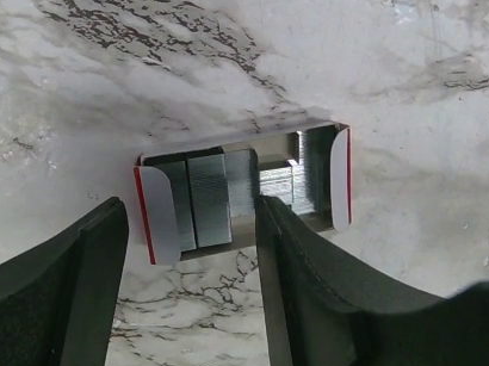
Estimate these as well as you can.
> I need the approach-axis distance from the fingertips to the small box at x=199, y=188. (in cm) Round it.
Roughly 1 centimetre
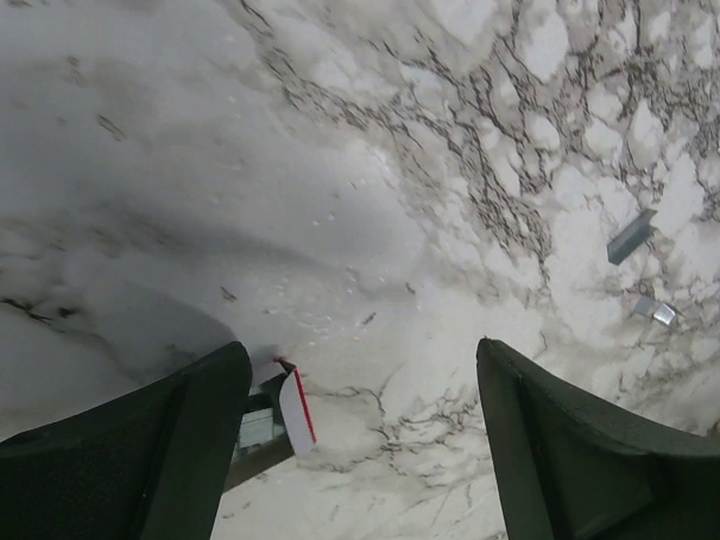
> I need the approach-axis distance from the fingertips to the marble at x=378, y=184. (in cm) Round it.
Roughly 4 centimetres
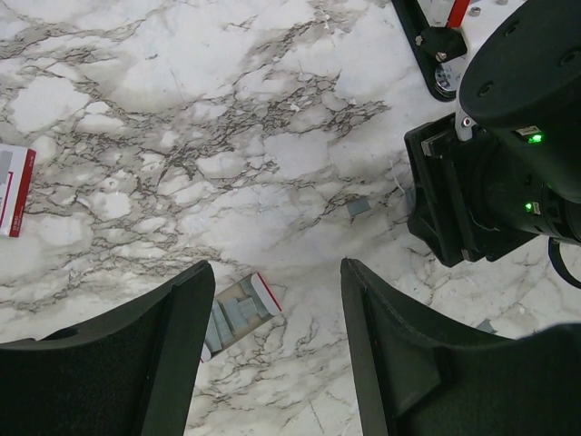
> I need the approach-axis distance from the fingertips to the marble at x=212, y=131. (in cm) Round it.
Roughly 17 centimetres
